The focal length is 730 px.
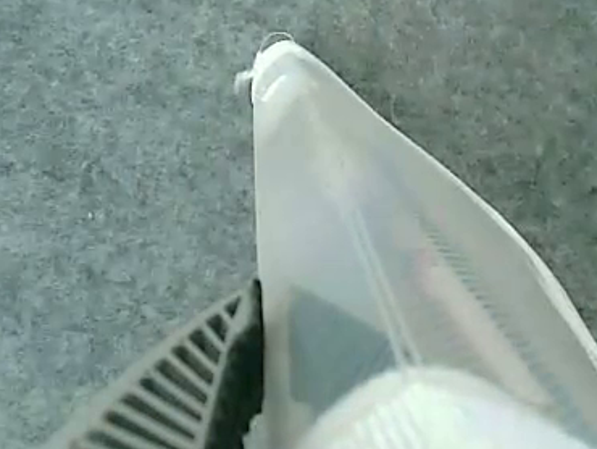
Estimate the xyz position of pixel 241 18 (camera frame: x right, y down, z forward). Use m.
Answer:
(-0.022, -0.078, 0.279)

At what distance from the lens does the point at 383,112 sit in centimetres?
28.4

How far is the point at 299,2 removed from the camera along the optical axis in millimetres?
281

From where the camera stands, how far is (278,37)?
0.28m

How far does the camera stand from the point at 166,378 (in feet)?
0.35

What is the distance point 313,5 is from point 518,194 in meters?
0.11

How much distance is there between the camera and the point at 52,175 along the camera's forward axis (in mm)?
274

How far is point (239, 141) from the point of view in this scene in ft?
0.92

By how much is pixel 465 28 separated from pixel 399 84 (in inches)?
1.40

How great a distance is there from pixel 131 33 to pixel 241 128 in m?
0.05

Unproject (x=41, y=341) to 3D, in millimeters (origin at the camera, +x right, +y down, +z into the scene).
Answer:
(-94, 43, 275)

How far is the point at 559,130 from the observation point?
11.56 inches

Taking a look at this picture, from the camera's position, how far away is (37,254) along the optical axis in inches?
10.79

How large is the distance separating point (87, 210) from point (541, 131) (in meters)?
0.18

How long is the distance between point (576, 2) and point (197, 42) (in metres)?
0.15

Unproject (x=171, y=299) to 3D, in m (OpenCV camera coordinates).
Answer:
(-0.048, 0.028, 0.279)

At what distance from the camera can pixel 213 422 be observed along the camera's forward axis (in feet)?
0.33

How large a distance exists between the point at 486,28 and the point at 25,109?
0.18m
